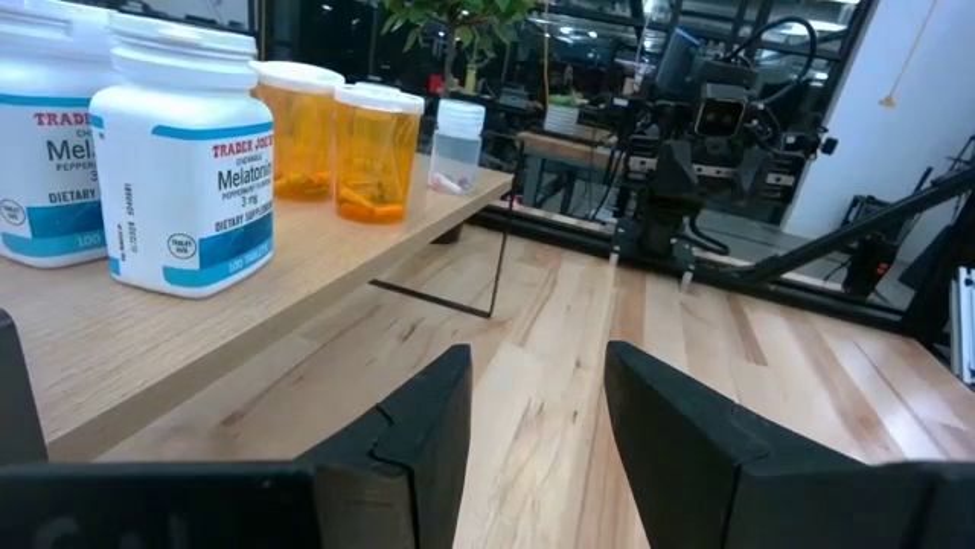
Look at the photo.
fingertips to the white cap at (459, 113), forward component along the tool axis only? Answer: 273 mm
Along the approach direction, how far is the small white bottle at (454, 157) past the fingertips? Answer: 276 mm
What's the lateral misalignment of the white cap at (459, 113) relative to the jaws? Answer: 35 mm to the left
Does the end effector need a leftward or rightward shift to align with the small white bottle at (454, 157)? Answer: left
